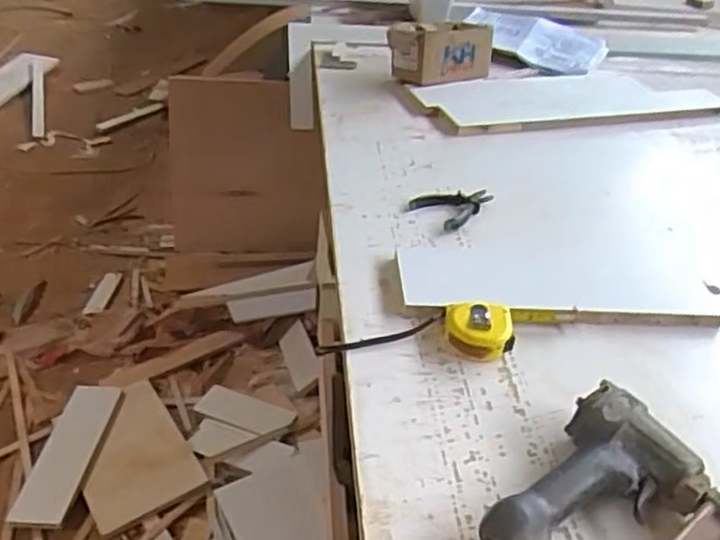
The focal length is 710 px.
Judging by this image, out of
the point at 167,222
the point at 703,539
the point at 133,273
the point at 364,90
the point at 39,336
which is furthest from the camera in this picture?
the point at 167,222

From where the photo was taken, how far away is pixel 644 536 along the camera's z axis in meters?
0.54

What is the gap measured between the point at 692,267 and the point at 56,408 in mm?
1358

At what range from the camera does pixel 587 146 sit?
3.750 feet

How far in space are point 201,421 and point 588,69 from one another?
111.0 cm

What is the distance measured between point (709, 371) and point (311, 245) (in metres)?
1.47

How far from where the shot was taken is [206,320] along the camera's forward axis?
186.4cm

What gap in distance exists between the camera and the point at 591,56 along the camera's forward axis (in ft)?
4.83

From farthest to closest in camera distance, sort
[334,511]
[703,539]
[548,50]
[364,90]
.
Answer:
[548,50], [364,90], [334,511], [703,539]

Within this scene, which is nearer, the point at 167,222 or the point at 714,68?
the point at 714,68

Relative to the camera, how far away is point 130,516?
142.5 centimetres

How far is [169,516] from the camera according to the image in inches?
55.33

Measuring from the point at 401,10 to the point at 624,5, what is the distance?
0.63 metres

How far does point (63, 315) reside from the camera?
6.315ft

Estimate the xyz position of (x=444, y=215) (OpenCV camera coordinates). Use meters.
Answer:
(0.110, -0.071, 0.925)

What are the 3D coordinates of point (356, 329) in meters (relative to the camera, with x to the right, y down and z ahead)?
(-0.004, 0.061, 0.734)

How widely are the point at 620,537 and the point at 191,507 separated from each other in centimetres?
106.0

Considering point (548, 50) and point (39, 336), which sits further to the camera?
point (39, 336)

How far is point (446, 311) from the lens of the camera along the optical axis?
737mm

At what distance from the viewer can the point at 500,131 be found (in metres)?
1.14

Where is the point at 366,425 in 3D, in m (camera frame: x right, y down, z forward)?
(0.006, 0.137, 0.626)

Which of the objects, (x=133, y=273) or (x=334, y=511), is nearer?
(x=334, y=511)

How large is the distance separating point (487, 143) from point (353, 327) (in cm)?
48.4
